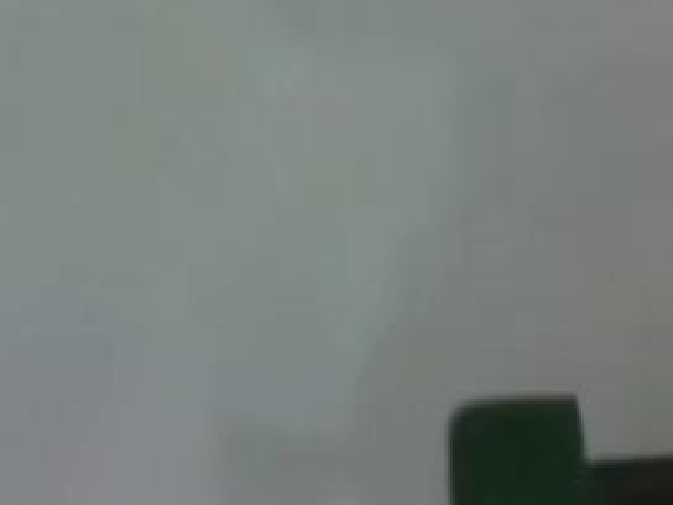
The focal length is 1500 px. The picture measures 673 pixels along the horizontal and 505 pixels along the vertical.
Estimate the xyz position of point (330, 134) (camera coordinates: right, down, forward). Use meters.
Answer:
(-0.001, -0.024, 0.303)

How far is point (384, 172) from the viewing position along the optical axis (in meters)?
0.299

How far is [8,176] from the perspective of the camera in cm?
32.4

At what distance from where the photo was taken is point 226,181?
0.307m

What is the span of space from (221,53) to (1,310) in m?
0.072

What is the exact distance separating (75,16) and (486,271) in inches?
4.21

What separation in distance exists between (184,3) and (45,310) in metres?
0.072

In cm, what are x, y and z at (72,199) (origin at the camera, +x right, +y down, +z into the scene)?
(-5.6, -1.1, 31.8)

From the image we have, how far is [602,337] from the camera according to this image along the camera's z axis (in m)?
0.292

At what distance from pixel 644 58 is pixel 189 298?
100 millimetres

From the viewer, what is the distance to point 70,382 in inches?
12.11

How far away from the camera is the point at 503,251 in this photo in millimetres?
299

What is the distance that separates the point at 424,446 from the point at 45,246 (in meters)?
0.090

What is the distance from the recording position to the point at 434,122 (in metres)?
0.299

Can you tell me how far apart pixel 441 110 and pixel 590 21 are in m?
0.034

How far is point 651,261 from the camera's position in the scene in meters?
0.293

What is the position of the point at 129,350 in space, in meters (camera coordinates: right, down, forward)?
(-0.042, 0.020, 0.305)

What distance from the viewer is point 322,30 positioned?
30.9 centimetres
